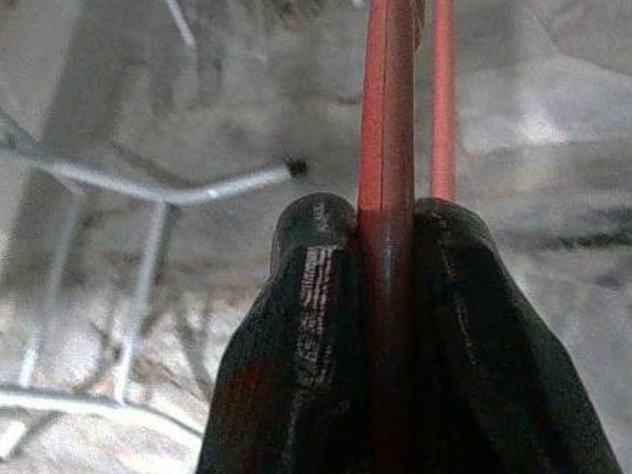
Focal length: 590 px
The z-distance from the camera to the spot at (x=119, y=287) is 111.2 cm.
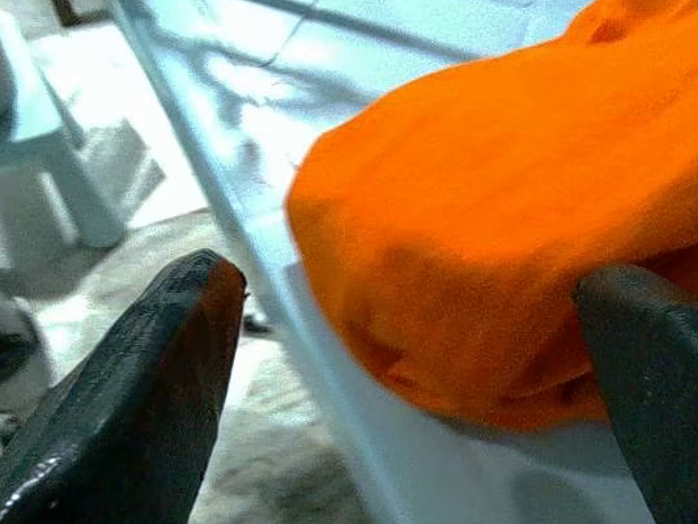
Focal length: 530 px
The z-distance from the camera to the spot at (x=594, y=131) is 11.2 cm.
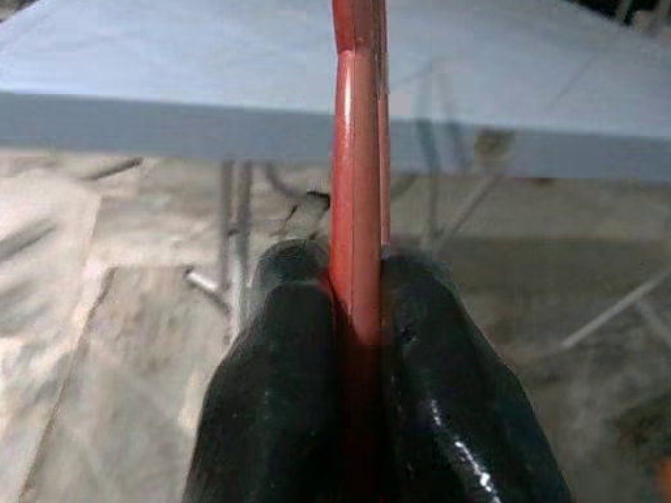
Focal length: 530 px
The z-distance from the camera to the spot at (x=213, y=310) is 120.1 cm.
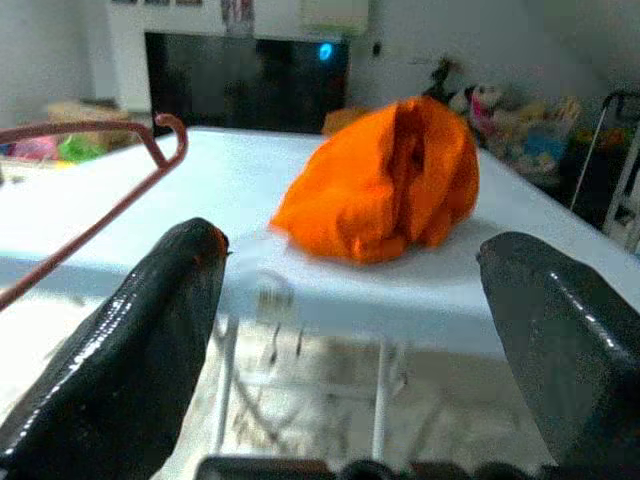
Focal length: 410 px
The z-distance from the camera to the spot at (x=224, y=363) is 80.7 cm.
